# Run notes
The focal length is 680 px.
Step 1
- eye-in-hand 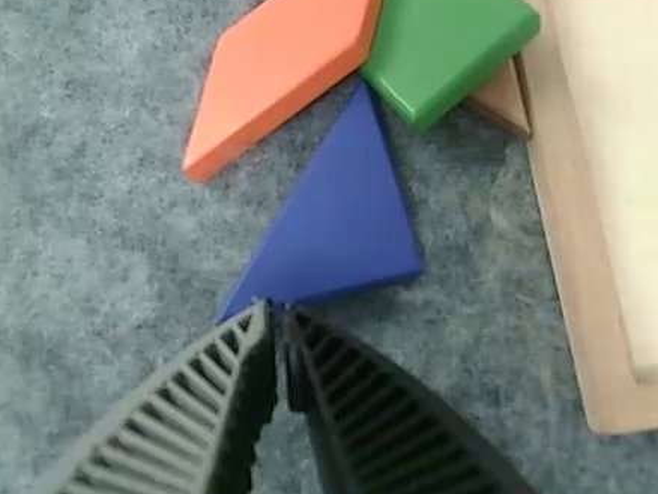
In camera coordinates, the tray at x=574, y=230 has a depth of 15.2 cm.
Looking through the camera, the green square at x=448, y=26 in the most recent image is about 14.6 cm away.
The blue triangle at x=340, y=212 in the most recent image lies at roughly 14.7 cm from the camera.
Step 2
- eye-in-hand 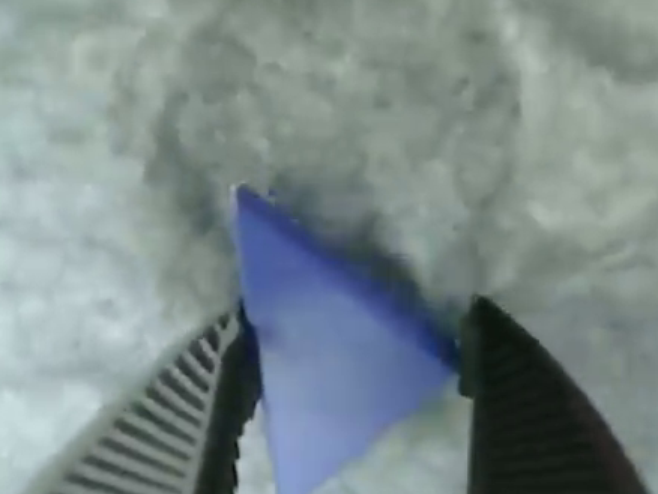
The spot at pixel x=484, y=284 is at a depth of 11.6 cm.
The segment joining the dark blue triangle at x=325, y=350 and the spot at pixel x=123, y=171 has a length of 4.3 cm.
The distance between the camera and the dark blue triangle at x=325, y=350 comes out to 11.4 cm.
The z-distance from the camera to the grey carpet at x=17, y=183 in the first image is 15.6 cm.
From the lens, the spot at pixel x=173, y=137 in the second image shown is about 10.2 cm away.
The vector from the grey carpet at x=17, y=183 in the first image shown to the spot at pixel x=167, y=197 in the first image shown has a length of 3.3 cm.
